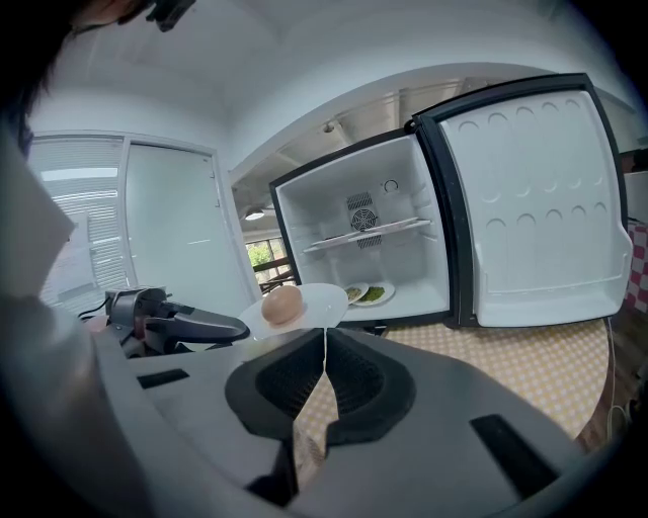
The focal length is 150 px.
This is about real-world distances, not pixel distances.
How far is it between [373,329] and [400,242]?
304 mm

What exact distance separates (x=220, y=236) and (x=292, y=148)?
8.429ft

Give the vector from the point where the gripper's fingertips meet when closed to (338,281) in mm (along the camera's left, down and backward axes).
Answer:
(-60, 52, -513)

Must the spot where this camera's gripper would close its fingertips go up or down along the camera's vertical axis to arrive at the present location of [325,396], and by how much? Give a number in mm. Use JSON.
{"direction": "down", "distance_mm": 226}

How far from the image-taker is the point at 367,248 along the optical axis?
1.822 ft

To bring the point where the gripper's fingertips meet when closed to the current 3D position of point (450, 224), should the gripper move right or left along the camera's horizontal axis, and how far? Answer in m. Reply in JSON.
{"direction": "right", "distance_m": 0.241}

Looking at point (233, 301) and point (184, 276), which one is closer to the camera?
point (184, 276)

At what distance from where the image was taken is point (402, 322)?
0.36 meters

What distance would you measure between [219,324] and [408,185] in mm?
547

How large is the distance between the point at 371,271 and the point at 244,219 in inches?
156.92

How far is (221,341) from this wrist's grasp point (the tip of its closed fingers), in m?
0.10

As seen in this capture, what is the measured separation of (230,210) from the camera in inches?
56.79

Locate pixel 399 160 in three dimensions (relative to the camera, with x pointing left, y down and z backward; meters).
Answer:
(-0.196, -0.255, -0.348)

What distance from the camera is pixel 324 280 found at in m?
0.54

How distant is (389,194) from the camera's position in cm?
48.1

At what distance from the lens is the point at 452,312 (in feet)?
0.96

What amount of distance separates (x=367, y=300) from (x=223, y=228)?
1.57 m

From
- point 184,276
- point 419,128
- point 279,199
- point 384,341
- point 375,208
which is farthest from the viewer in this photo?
point 184,276

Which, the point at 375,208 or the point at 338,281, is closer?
the point at 375,208

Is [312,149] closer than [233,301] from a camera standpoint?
No

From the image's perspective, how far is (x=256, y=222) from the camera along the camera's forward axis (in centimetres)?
401.7

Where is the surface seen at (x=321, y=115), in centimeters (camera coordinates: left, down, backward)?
(3.8, -126.2, -109.6)

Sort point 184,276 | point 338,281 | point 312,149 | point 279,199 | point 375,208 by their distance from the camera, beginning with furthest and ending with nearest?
point 312,149 → point 184,276 → point 338,281 → point 375,208 → point 279,199

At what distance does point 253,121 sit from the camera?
1.28 meters

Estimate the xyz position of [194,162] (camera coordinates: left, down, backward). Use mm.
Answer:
(1327, -953, -1132)

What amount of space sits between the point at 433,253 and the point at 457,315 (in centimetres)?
16.1

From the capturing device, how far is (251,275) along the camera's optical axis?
1.54 m
